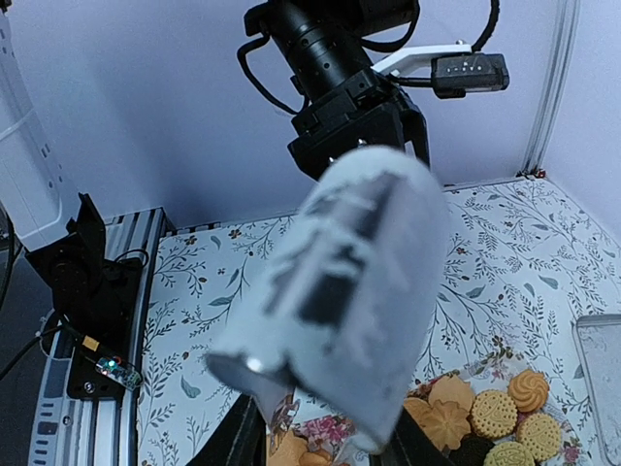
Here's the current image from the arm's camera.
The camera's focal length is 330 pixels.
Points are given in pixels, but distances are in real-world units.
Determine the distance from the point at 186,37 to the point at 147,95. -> 9.8 cm
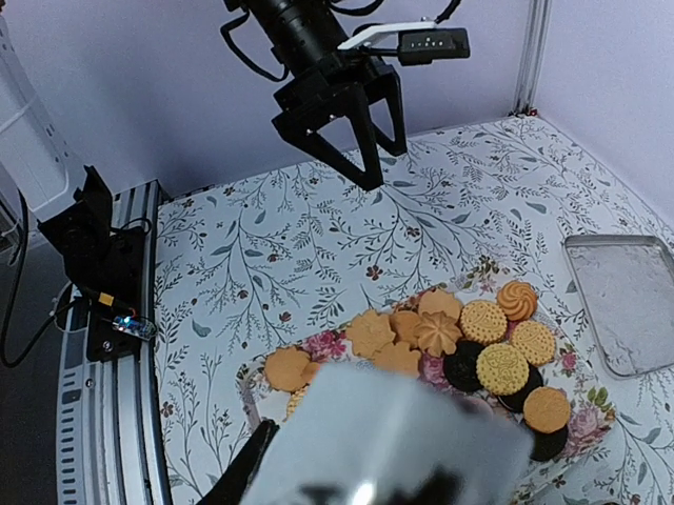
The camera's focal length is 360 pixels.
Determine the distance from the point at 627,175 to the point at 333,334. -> 55.2 cm
